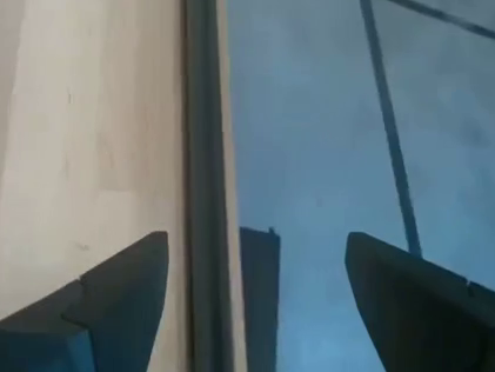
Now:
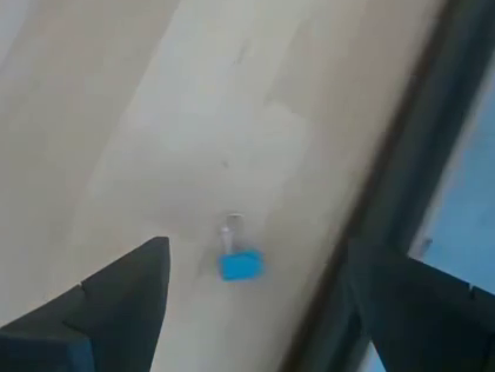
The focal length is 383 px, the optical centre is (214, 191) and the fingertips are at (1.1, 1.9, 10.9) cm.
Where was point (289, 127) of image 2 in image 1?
[120, 203]
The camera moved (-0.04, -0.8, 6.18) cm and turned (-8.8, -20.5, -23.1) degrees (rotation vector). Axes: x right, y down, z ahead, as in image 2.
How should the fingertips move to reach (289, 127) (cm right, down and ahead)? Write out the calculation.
Match in image 1: (120, 203)
Lens distortion: small, but there's too little parallax to triangulate reliably
Depth by eye ≈ 15.5 cm
Right of the camera = (x − centre x) × depth ÷ focal length = (289 − 214) × 15.5 ÷ 383 = 3.0 cm
Down from the camera = (y − centre y) × depth ÷ focal length = (127 − 191) × 15.5 ÷ 383 = -2.6 cm
From the fingertips = (right, down, depth) − fingertips = (3.0, -2.6, 15.5) − (1.1, 1.9, 10.9) = (1.9, -4.5, 4.6) cm
If I closed now, would that point be between the fingertips? no
